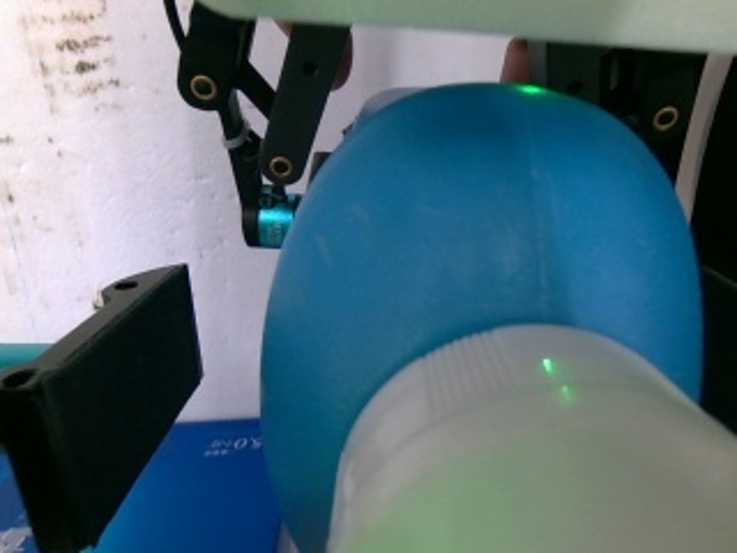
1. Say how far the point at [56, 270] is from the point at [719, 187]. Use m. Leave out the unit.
0.415
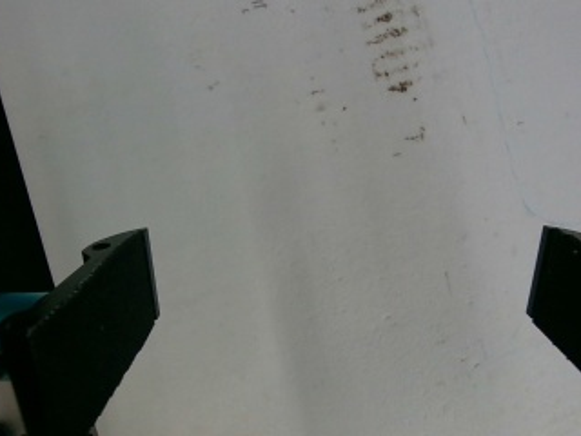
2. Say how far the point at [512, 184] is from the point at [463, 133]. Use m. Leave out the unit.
0.048
